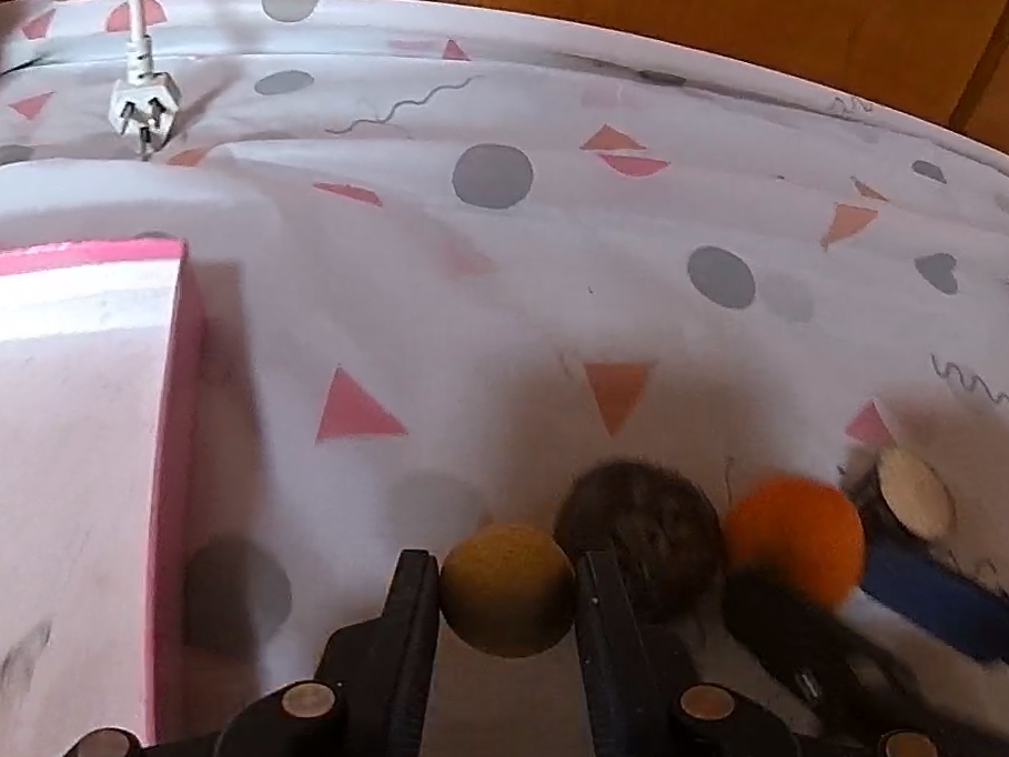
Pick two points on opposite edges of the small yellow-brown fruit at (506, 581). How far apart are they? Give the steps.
Actual size ≈ 2.4 cm
Edge pixels: (506, 524), (506, 657)
Apparent size = 657 − 524 = 133 px
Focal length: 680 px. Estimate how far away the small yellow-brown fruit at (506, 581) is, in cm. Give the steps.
Depth = focal length × actual size ÷ apparent size = 680 × 2.4 ÷ 133 = 12.3 cm
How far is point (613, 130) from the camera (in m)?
0.312
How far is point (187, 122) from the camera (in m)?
0.271
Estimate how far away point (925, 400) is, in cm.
24.2
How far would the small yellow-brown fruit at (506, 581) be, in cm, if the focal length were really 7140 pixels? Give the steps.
Depth = focal length × actual size ÷ apparent size = 7140 × 2.4 ÷ 133 = 128.8 cm
